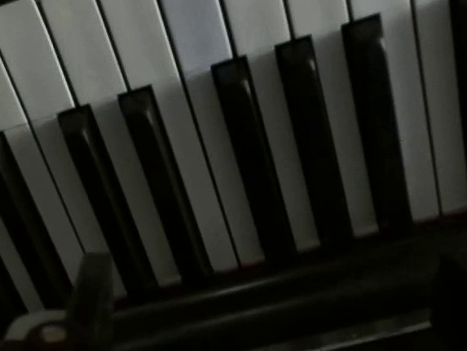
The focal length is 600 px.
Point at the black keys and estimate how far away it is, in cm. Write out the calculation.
Location: (254, 158)
Edge pixels: (227, 60), (280, 261)
Span in pixels = √((280 − 227)² + (261 − 60)²) = 208 px
Actual span ≈ 9.6 cm
Depth = focal length × actual span / span in pixels = 600 × 9.6 / 208 = 27.7 cm
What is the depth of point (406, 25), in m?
0.236
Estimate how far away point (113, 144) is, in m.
0.261
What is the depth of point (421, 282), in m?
0.248
